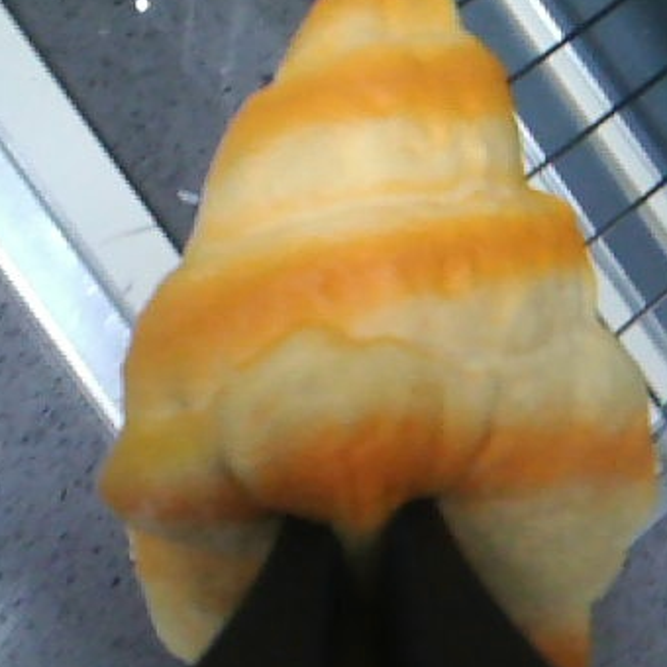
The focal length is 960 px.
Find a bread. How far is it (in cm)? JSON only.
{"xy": [371, 336], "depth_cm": 11.0}
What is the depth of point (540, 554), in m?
0.119
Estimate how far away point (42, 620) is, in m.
0.269
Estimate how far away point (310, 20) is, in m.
0.138
